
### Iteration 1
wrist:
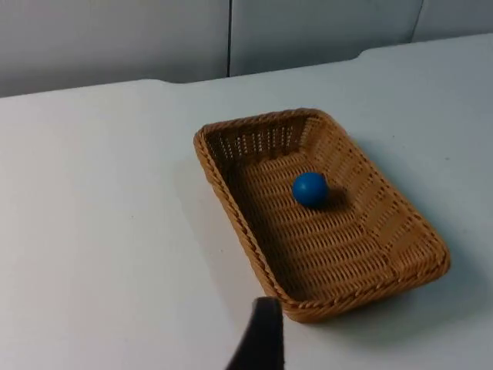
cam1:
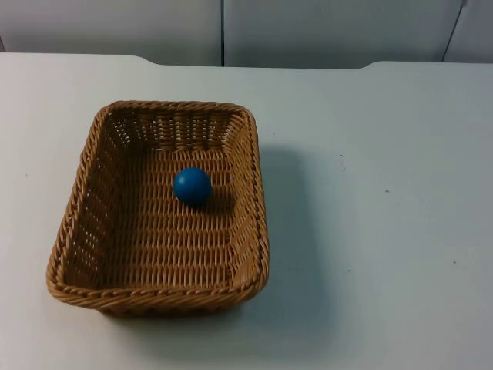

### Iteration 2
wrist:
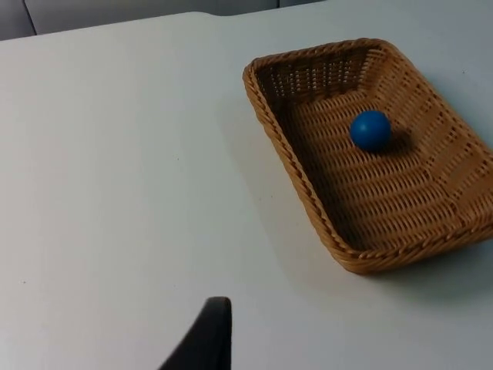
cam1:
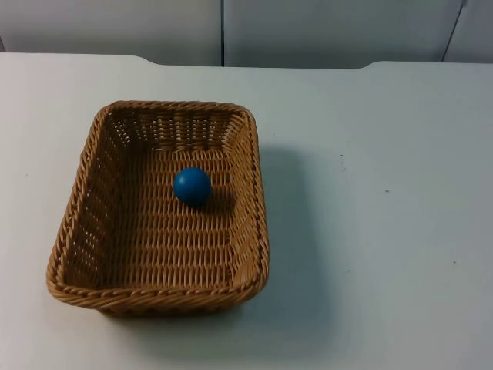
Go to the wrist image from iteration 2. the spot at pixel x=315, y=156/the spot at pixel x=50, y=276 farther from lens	spot at pixel x=315, y=156
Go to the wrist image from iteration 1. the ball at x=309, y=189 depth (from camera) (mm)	564
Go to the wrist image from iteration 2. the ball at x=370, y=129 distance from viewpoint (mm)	515
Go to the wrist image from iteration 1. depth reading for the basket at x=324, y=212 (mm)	585
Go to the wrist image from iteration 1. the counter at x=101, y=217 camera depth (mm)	571
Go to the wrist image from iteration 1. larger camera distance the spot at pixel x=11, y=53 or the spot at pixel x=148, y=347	spot at pixel x=11, y=53
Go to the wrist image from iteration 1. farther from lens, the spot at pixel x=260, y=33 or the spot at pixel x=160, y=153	spot at pixel x=260, y=33
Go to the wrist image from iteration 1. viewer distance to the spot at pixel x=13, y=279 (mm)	501
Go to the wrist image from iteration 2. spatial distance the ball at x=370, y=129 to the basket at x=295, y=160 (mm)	110
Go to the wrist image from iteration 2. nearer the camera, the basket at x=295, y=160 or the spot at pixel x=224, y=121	basket at x=295, y=160
